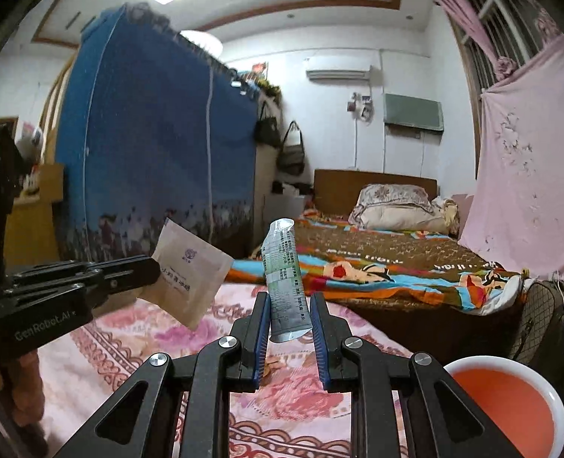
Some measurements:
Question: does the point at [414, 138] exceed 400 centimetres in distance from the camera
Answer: No

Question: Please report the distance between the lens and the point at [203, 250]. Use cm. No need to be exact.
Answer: About 17 centimetres

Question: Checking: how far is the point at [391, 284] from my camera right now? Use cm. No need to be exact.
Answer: About 63 centimetres

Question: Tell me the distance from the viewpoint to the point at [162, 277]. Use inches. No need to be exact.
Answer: About 6 inches

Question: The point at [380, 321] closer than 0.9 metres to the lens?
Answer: Yes

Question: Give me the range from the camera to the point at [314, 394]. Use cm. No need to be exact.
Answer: About 17 centimetres

